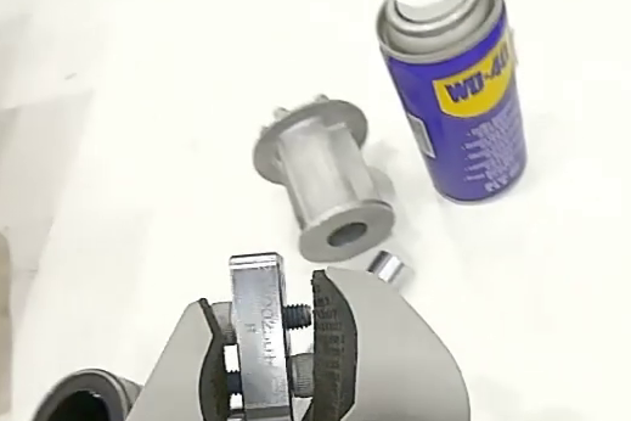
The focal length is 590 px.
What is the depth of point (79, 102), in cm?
42.5
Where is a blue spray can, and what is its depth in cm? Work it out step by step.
Pixel: (446, 44)
Edge pixels: (399, 96), (513, 58)
Apparent size = sqrt((513 - 399)**2 + (96 - 58)**2) = 120 px
Physical size ~ 4.2 cm
Distance = focal length * physical size / apparent size = 590 * 4.2 / 120 = 20.6 cm
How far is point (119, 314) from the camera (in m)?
0.329
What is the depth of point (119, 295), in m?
0.334
